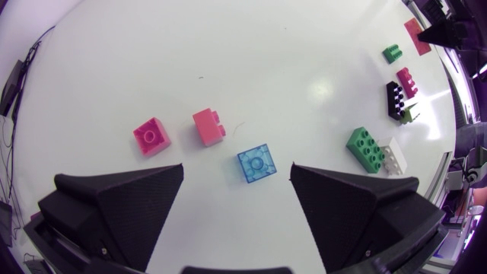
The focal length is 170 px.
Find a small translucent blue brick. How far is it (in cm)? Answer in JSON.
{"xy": [254, 158], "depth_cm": 16.8}
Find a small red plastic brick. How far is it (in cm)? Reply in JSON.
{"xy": [149, 133], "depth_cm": 17.2}
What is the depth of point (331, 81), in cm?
21.5
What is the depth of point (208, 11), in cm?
23.6
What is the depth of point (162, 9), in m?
0.238
